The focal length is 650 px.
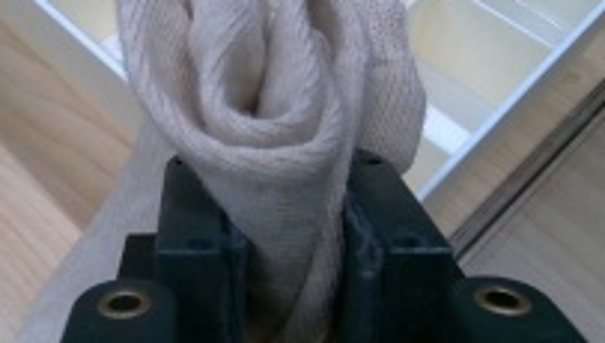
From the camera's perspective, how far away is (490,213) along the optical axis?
0.890ft

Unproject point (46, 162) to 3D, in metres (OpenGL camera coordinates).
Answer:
(-0.113, 0.004, -0.273)

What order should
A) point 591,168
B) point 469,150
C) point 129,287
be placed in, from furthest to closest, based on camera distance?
point 591,168, point 469,150, point 129,287

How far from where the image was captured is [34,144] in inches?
10.90

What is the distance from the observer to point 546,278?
26.1 cm

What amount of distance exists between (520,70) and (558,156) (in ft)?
0.14

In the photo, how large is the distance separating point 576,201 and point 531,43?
67 millimetres

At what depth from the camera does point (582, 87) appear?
304 mm

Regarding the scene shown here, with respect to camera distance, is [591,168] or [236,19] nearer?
[236,19]

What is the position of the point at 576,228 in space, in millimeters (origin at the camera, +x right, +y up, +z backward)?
(106, -22, -272)

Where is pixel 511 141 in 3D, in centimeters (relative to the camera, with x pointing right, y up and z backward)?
(8.7, 1.3, -28.9)

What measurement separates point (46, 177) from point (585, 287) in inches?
8.65

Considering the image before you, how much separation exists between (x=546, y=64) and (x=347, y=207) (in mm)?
155

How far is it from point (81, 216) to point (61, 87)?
0.227ft

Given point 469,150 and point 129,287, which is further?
point 469,150

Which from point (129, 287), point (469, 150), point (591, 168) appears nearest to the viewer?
point (129, 287)

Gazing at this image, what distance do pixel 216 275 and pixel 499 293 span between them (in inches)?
1.20

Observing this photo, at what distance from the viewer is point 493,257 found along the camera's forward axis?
0.863ft

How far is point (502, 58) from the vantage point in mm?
273

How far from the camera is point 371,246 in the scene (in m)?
0.08

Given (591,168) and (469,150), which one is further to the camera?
(591,168)

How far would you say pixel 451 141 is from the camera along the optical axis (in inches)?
11.16

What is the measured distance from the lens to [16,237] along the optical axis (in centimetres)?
25.5
